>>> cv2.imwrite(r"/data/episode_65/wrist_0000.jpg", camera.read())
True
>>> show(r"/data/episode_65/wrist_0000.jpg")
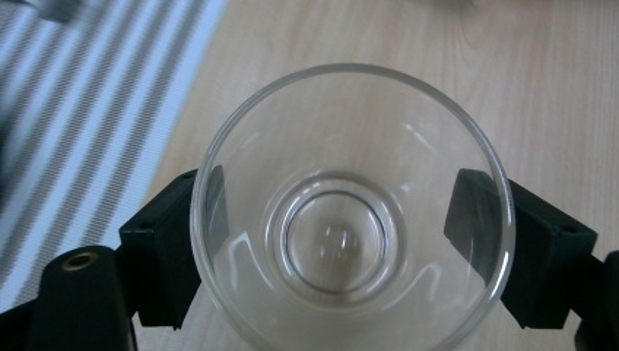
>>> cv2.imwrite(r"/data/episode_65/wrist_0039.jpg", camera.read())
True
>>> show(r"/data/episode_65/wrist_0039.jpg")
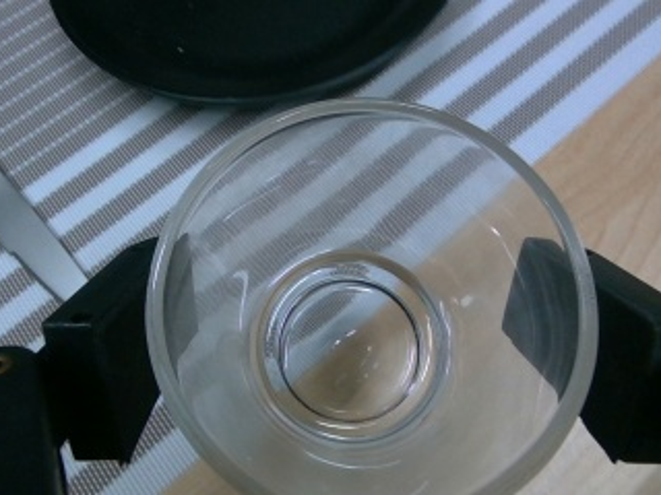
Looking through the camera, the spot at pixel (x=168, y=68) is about 21 centimeters away.
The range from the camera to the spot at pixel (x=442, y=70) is 22 centimeters.
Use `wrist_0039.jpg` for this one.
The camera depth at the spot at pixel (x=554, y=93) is 22 centimeters.
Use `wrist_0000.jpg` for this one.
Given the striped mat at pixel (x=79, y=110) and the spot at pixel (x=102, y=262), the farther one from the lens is the striped mat at pixel (x=79, y=110).
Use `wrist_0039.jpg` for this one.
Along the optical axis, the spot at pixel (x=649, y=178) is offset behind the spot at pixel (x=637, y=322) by 13 centimeters.
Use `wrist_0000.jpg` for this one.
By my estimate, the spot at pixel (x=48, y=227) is 19 centimeters from the camera.
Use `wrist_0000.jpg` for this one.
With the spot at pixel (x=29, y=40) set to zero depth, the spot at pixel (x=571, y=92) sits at -3 centimeters.
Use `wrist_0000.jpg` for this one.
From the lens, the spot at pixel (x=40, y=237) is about 19 centimeters away.
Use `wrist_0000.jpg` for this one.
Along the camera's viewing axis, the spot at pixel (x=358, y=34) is 21 centimeters out.
